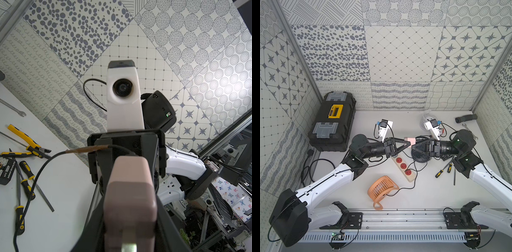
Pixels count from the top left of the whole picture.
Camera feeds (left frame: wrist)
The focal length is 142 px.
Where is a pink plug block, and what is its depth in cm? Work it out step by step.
Location: (130, 196)
Opposite edges: (103, 204), (157, 204)
Span in pixels = 157 - 103 = 54 px
Actual span: about 2.7 cm
Distance = focal length * actual span / span in pixels = 142 * 2.7 / 54 = 7.1 cm
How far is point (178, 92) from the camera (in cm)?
66.3
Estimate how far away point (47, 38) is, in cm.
61.2
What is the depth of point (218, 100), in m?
0.676
